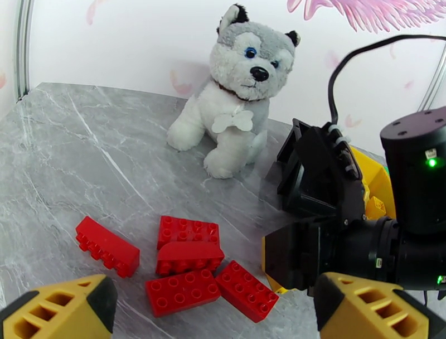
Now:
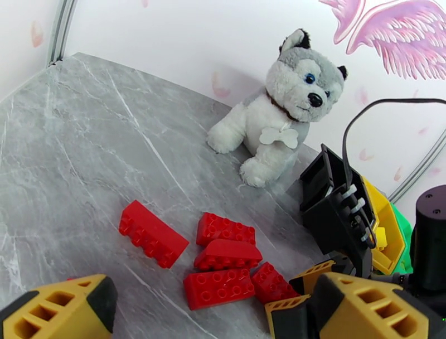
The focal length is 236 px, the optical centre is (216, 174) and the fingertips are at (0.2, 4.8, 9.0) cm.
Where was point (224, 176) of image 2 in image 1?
[187, 174]
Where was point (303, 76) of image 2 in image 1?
[242, 51]
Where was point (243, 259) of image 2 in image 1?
[202, 260]
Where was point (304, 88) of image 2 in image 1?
[245, 65]
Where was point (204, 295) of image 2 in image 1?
[159, 301]
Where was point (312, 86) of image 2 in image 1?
[254, 59]
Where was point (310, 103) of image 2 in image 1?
[254, 78]
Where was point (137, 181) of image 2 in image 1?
[97, 196]
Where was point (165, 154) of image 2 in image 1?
[124, 164]
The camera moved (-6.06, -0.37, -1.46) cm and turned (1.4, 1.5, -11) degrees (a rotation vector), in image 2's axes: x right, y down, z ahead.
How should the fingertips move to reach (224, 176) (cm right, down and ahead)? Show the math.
Same point in image 1: (187, 174)
Lens distortion: small
With the camera's turn undone = (187, 174) rotated by (-1.4, -1.5, 11) degrees = (181, 174)
Parallax in x = 181 - 224 = -43 px
Pixels from centre = 181 - 216 = -35 px
Depth = (focal length * move right - pixels from centre * move ahead) / parallax = (236 * (-6.06) - (-35) * (-1.46)) / (-43) = (-1430.16 - 51.1) / (-43) = -1481.26 / (-43) = 34.4 cm
Right of the camera = (x - centre x) * depth / focal length = (224 - 216) * 34.4 / 236 = 1.2 cm
Down from the camera = (y - centre y) * depth / focal length = (176 - 174) * 34.4 / 236 = 0.3 cm
From the fingertips = (right, down, depth) - fingertips = (1.2, 0.3, 34.4) - (0.2, 4.8, 9.0) = (1.0, -4.5, 25.4) cm
Is that point where the fingertips would close? no
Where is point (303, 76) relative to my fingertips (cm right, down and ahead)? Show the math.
Same point in image 1: (242, 51)
Lens distortion: too large to triangulate
Depth by eye: about 26.5 cm
Right of the camera: about 11.1 cm
Down from the camera: about -12.6 cm
From the fingertips = (right, down, depth) - fingertips = (11.1, -12.6, 26.5) - (0.2, 4.8, 9.0) = (10.9, -17.4, 17.5) cm
Is that point where the fingertips would close? no
